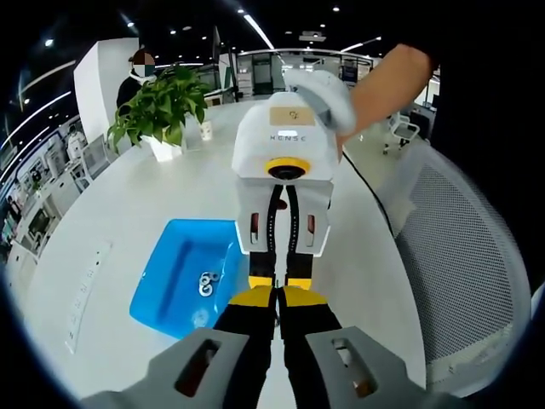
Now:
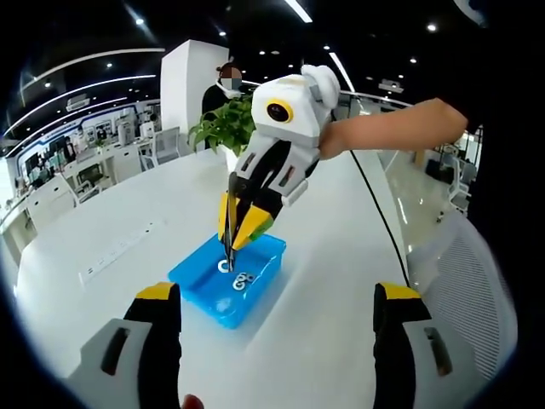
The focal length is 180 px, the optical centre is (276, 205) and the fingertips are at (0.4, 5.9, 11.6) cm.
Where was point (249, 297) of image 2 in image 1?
[221, 299]
